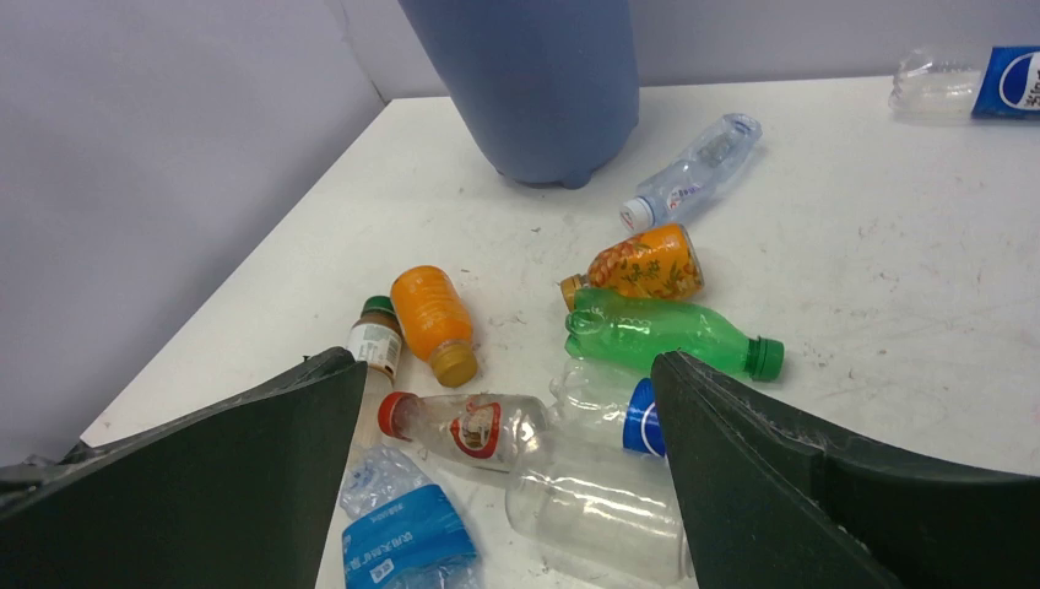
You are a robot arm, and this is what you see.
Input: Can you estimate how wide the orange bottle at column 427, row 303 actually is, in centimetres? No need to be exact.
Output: Approx. 6 cm.
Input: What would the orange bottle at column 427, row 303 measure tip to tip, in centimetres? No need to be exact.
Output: Approx. 12 cm.
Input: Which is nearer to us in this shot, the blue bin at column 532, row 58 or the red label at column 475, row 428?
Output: The red label.
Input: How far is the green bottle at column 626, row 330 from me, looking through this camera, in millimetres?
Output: Approx. 401 mm.
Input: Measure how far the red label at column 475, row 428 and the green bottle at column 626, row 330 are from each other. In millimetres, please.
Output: Approx. 133 mm.
